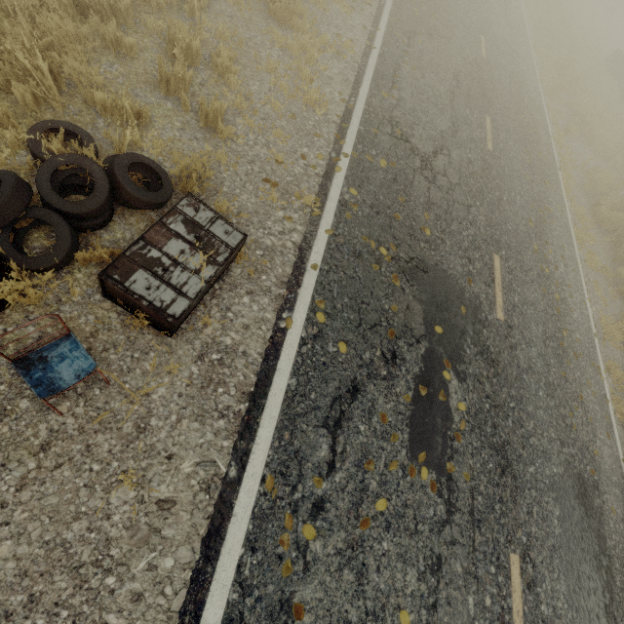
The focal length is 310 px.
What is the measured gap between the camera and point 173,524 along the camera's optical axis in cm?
275

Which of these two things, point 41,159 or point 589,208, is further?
point 589,208

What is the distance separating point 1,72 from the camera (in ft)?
11.1

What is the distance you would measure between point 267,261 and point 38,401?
8.62 ft

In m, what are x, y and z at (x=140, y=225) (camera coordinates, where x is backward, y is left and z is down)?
(-3.54, 1.94, -0.98)

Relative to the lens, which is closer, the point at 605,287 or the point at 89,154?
the point at 89,154

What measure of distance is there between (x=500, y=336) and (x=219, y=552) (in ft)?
17.1

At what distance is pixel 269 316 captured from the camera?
12.6 ft

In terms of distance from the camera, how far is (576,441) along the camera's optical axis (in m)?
5.52

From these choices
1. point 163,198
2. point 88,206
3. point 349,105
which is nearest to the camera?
point 88,206

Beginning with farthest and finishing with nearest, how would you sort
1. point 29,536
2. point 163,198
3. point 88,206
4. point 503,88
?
point 503,88, point 163,198, point 88,206, point 29,536

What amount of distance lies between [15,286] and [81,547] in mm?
2147

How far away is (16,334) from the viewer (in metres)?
2.72

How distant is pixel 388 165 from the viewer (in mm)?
5797

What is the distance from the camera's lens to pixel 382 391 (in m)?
3.99

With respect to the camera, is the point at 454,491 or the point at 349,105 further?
the point at 349,105

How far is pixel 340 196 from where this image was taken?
16.3ft

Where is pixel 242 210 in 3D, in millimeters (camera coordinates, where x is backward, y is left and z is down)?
(-4234, 946, -1383)

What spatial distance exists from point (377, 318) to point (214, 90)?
13.9 feet

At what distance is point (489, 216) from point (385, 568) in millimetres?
6645

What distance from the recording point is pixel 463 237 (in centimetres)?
602

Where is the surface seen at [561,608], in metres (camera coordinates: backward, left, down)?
(-4.07, -3.25, 3.87)

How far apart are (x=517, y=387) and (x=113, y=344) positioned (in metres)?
5.84
